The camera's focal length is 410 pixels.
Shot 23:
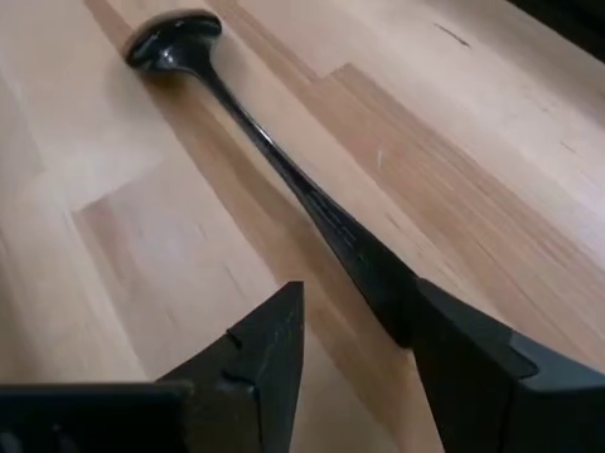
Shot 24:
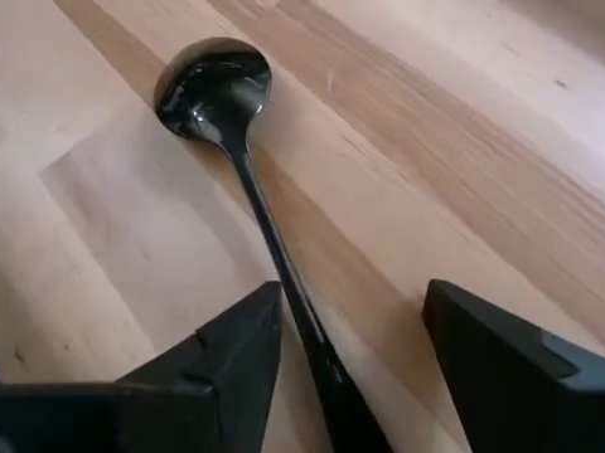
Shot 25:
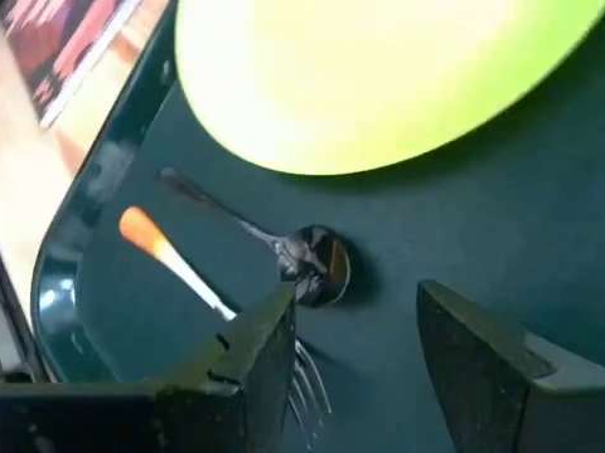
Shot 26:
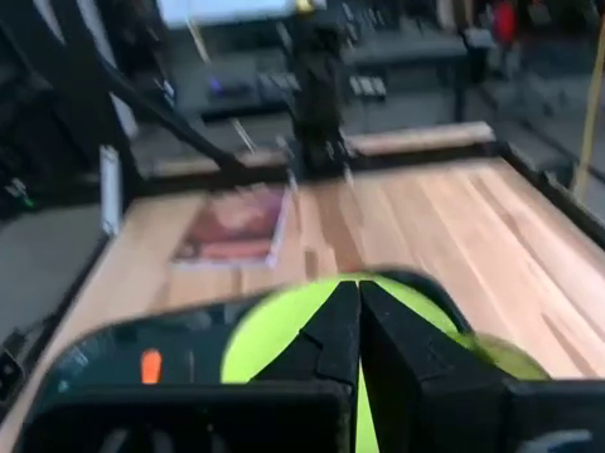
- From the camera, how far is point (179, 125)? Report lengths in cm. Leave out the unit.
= 74.1
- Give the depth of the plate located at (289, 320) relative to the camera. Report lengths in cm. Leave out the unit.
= 47.9
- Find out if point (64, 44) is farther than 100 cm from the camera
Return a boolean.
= False
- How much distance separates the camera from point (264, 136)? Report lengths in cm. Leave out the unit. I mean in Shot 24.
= 12.7
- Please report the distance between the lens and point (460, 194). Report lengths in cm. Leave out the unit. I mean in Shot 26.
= 70.2
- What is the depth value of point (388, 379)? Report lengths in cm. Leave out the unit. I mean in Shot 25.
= 17.9
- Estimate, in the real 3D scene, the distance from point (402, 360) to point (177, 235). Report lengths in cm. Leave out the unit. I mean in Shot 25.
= 16.1
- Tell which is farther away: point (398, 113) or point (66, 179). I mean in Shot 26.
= point (398, 113)
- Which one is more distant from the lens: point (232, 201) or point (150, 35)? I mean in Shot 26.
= point (150, 35)
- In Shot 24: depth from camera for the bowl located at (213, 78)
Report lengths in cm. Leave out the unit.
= 12.1
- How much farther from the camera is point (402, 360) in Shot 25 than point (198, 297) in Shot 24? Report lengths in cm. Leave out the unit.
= 6.4
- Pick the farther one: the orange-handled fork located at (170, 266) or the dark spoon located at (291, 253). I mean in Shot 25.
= orange-handled fork
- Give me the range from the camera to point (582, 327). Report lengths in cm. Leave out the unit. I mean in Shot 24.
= 9.8
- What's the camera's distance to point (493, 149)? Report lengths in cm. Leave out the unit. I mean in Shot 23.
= 12.3
